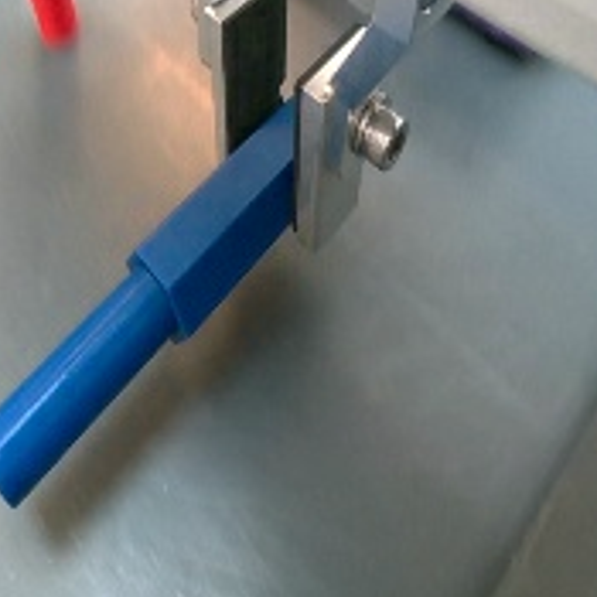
<question>How much depth separates the spot at (209, 390) from the spot at (90, 107)?</question>
<answer>4.2cm</answer>
<question>The spot at (107, 387) — depth?</question>
<answer>12.6cm</answer>
<question>What's the distance between the spot at (209, 390) and the spot at (479, 158)?</question>
<answer>11.1cm</answer>
<question>Pick the nearer of the spot at (8, 537) and the spot at (80, 76).</question>
<answer>the spot at (8, 537)</answer>
